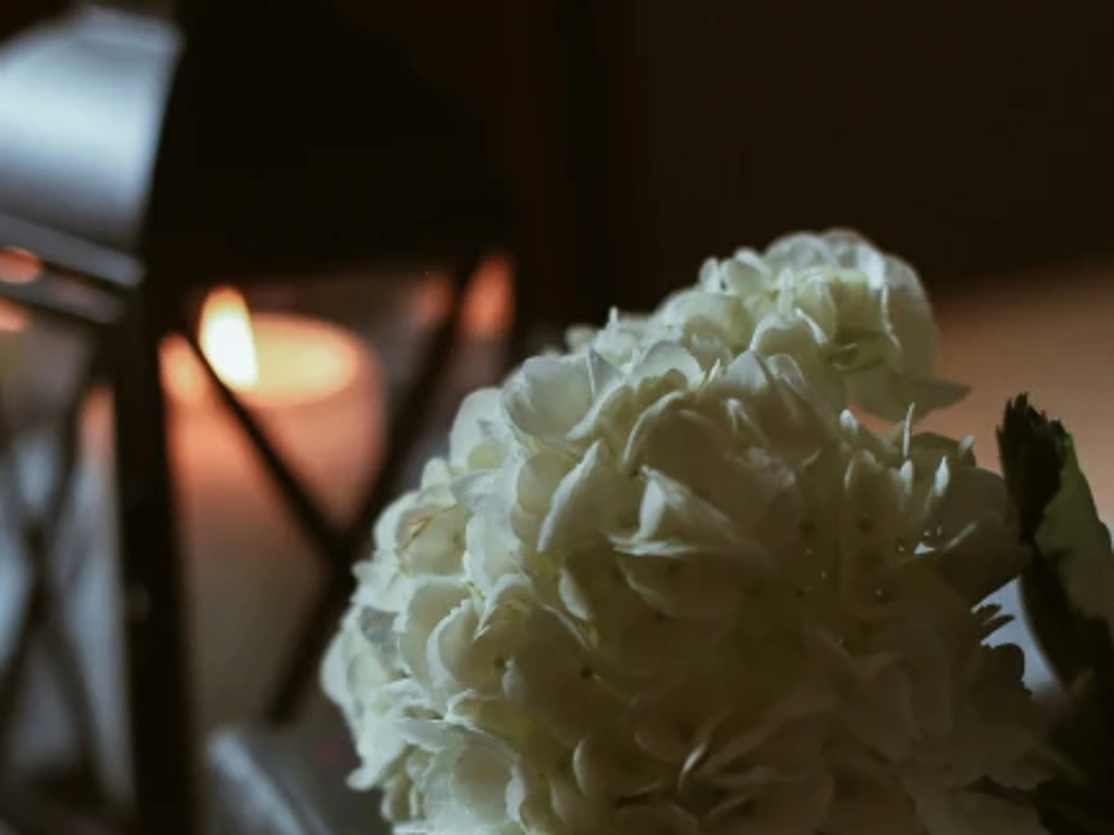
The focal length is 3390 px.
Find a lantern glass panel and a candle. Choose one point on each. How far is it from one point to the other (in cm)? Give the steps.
Lantern glass panel: pixel (34, 546), depth: about 88.3 cm
Candle: pixel (236, 505), depth: about 85.7 cm
Gap across the image: about 5.5 cm
Depth gap = 88.3 - 85.7 = 2.6 cm
Distance = sqrt(gap across the image^2 + depth gap^2) = sqrt(5.5^2 + 2.6^2) = 6.1 cm
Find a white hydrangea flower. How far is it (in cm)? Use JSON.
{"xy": [710, 664], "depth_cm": 62.3}
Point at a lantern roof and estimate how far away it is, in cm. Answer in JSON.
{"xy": [201, 126], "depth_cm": 82.2}
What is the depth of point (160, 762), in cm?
84.9
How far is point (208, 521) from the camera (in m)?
0.852
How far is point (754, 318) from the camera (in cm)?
66.3
